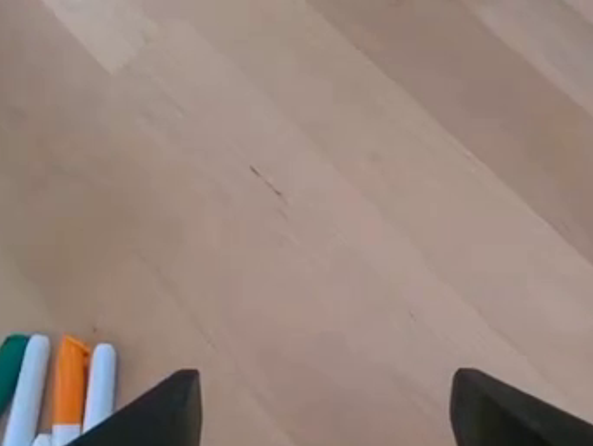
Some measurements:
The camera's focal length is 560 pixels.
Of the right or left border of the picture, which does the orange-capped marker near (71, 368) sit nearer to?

Left

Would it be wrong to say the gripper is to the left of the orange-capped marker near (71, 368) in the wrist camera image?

Yes

